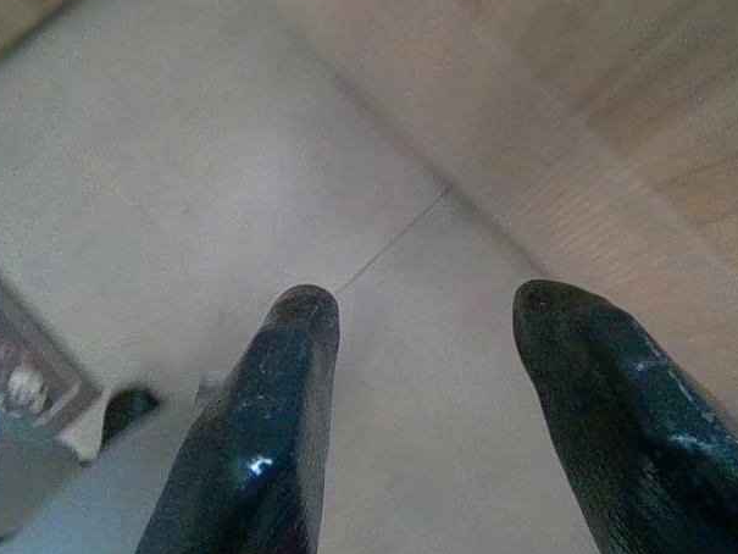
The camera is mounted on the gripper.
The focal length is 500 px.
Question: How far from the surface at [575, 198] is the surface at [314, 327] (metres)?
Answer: Around 0.388 metres.

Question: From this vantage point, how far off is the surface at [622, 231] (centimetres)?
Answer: The depth is 39.4 centimetres.

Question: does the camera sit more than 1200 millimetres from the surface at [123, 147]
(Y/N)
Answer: N

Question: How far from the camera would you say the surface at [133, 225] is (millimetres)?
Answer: Close to 649 millimetres.

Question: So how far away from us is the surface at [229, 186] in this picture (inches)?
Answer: That's 25.5 inches.

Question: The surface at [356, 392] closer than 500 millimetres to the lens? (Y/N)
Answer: N

